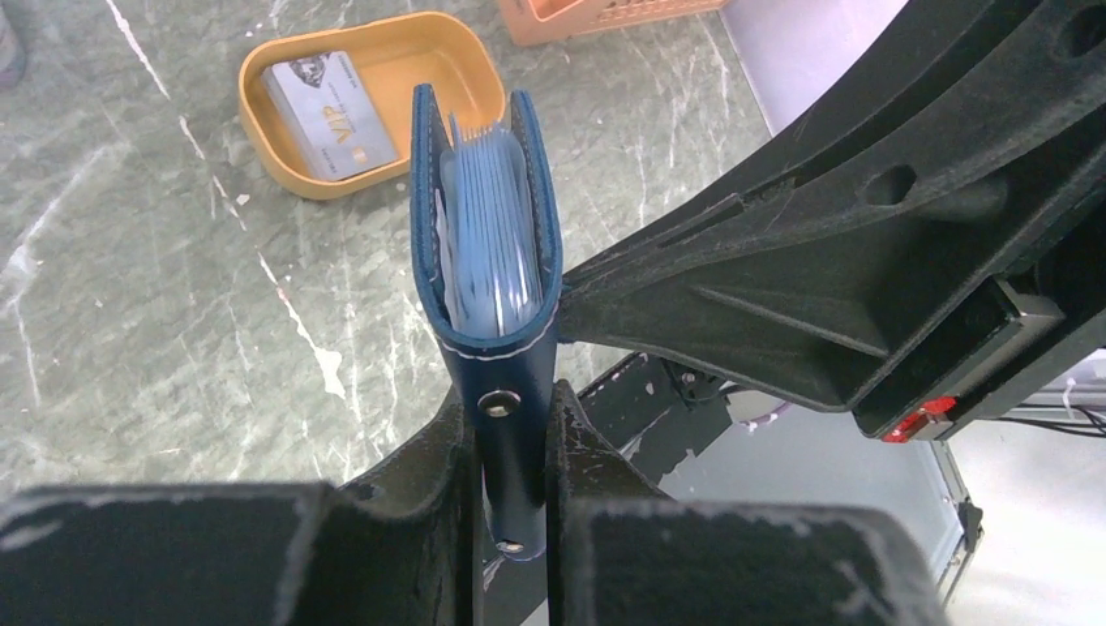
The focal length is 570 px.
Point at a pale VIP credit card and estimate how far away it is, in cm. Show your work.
Location: (316, 91)
Edge pixels: (301, 59), (357, 172)
Size in the image = sqrt((357 - 301)^2 + (172 - 59)^2) = 126 px
Actual size: about 8.5 cm
Distance from the camera = focal length * actual size / size in the image = 570 * 8.5 / 126 = 38.5 cm
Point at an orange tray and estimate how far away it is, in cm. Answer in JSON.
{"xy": [416, 48], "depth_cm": 45.3}
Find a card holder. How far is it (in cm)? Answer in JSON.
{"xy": [501, 365], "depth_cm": 8.9}
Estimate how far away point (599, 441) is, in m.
0.10
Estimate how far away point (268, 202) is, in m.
0.39
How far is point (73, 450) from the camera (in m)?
0.32
